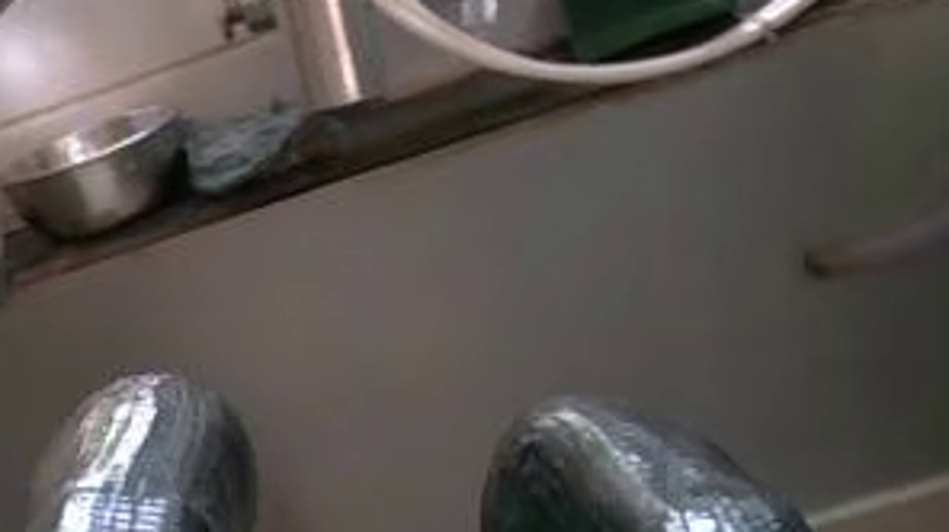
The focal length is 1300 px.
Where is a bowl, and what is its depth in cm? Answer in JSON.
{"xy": [100, 174], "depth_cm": 50.8}
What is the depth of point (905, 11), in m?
0.483
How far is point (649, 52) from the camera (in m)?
0.484
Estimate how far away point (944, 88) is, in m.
0.495
